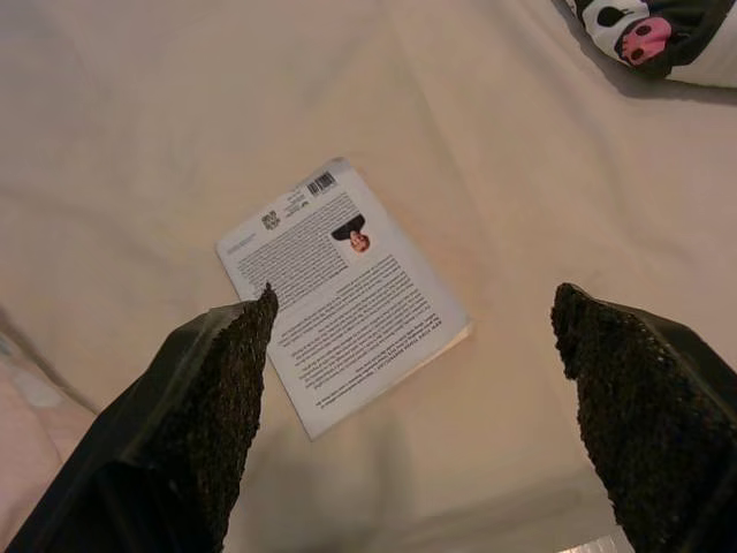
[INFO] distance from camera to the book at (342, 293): 14 inches
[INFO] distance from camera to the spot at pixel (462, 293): 14 inches
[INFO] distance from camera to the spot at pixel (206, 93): 20 inches
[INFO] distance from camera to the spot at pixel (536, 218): 15 inches
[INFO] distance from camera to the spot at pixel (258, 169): 17 inches
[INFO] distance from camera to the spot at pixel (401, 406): 13 inches
